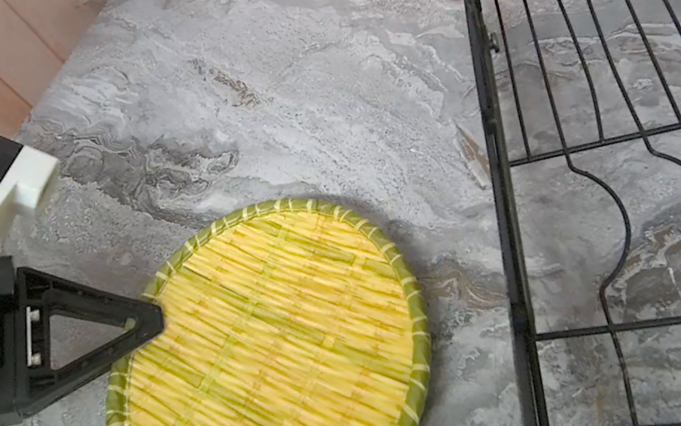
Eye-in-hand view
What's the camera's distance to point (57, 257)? The depth is 44.1 cm.
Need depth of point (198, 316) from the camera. Point (198, 316) sits about 33.0 cm away.
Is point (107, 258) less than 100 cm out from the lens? Yep.
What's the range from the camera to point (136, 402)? Point (136, 402) sits about 31.4 cm away.
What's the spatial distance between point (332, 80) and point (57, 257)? Best guess: 25.9 cm.
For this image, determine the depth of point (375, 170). 35.5 cm or so.
